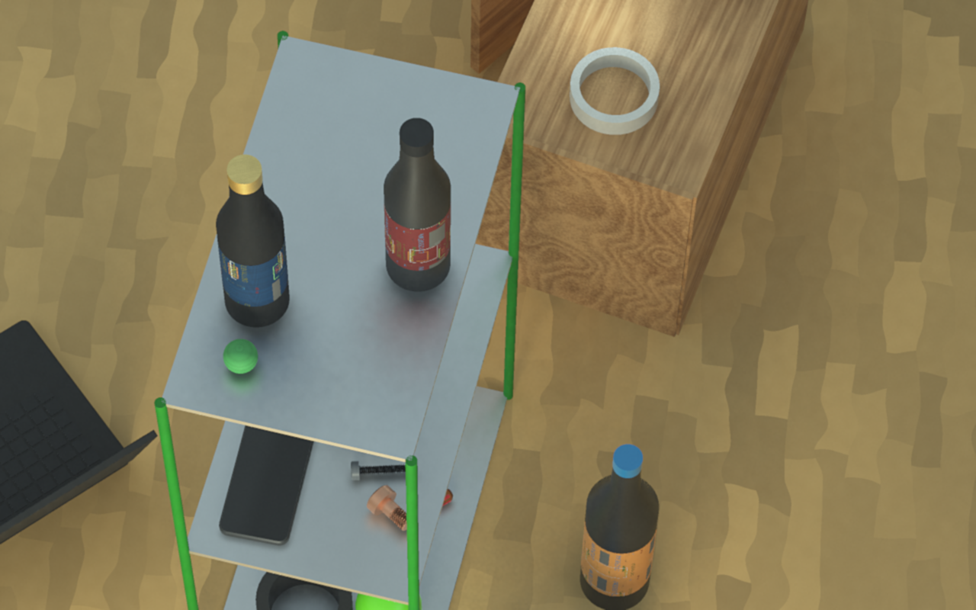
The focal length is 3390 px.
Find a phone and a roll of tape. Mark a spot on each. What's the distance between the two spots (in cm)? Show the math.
Phone: pixel (265, 486), depth ≈ 336.6 cm
Roll of tape: pixel (619, 61), depth ≈ 362.9 cm
Gap across the image ≈ 57.1 cm
Depth gap = 362.9 - 336.6 = 26.3 cm
Total distance = sqrt(gap across the image^2 + depth gap^2) = sqrt(57.1^2 + 26.3^2) = 62.9 cm
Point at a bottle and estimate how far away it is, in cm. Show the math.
Location: (619, 534)
Edge pixels: (585, 523), (655, 530)
Span in pixels = sqrt((655 - 585)^2 + (530 - 523)^2) = 70 px
Actual span ≈ 7.4 cm
Distance = focal length * actual span / span in pixels = 3390 * 7.4 / 70 = 358.4 cm
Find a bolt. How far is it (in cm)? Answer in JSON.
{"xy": [387, 505], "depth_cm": 334.1}
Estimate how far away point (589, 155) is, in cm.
358.7
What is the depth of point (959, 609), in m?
3.674
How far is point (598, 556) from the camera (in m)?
3.560
